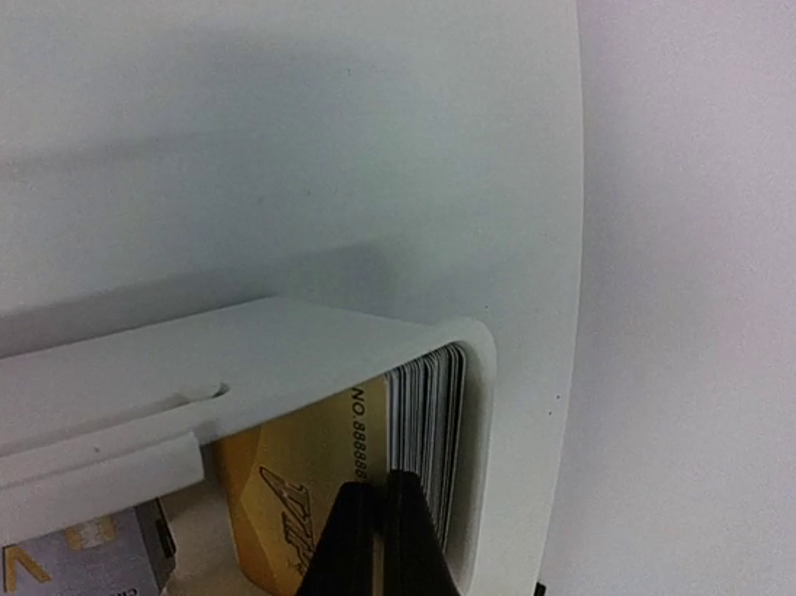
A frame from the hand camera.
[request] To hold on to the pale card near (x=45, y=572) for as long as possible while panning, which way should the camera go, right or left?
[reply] left
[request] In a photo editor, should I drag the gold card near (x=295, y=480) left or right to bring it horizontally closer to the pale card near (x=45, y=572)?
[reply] left
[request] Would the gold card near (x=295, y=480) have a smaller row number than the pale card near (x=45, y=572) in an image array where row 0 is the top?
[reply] yes
